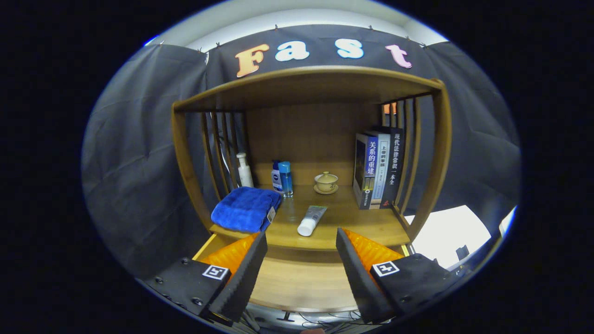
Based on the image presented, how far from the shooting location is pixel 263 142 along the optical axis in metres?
0.613

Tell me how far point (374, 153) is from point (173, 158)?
979 millimetres

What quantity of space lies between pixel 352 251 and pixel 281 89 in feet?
1.196

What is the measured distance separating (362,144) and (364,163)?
0.252ft

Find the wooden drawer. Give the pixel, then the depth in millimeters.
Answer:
(301, 283), 294 millimeters

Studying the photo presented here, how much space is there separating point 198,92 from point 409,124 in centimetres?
129.9

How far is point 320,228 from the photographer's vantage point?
1.233 feet

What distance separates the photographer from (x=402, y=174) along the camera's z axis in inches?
14.04

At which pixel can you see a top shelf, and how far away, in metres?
(306, 86), 0.285 metres

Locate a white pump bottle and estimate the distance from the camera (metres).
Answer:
[244, 170], 0.536 metres

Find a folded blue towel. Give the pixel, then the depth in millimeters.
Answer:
[246, 208], 389 millimeters

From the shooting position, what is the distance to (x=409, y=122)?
30.2cm

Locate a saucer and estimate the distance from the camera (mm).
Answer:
[321, 192], 556 mm

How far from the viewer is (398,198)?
0.384 meters

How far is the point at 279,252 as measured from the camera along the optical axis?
0.411 metres

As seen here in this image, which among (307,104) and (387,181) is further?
(307,104)

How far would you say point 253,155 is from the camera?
642 millimetres

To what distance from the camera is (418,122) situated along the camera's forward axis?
0.250 m

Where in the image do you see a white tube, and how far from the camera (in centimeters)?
[312,220], 36.0 centimeters

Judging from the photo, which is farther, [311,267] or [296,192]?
[296,192]

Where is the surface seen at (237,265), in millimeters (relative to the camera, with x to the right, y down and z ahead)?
(-43, 72, 78)

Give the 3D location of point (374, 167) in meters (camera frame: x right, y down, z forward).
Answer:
(0.203, -0.017, 0.383)
